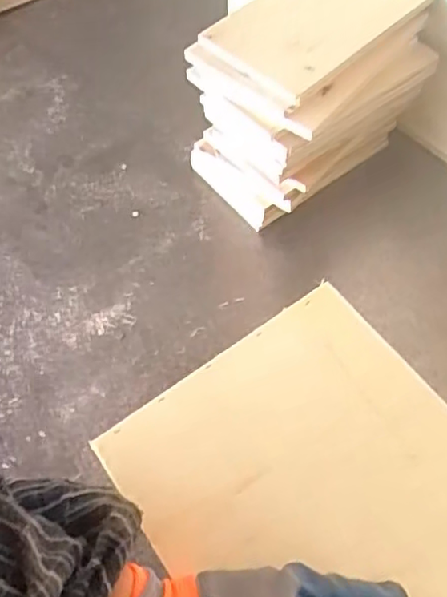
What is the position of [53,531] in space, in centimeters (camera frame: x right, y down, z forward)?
(-8.8, 12.0, 32.5)

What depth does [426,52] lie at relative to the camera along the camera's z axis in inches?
23.09

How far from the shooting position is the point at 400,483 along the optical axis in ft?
1.28

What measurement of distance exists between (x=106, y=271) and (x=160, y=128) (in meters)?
0.19

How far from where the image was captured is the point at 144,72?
779mm

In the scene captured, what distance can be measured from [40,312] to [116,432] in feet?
0.77

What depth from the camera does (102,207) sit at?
66.8 cm

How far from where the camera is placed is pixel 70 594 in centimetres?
30.0

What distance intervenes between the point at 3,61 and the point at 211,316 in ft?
1.64

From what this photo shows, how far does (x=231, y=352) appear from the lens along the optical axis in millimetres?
438

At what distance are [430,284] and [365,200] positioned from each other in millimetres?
118

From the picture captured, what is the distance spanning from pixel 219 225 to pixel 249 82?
0.566 feet

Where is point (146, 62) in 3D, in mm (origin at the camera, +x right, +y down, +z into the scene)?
(-99, -301, 796)

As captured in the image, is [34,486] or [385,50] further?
[385,50]

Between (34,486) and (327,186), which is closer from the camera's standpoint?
(34,486)

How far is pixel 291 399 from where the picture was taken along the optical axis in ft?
1.38

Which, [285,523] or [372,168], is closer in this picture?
[285,523]

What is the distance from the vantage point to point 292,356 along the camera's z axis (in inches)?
17.12

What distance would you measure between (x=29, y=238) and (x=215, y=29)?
11.28 inches

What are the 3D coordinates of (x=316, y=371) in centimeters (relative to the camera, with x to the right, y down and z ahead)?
(6.3, 5.0, 42.9)

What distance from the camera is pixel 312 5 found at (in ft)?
1.93

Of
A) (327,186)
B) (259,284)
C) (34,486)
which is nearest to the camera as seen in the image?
(34,486)

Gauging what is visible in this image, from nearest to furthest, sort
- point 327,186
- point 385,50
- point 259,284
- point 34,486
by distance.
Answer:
point 34,486, point 385,50, point 259,284, point 327,186
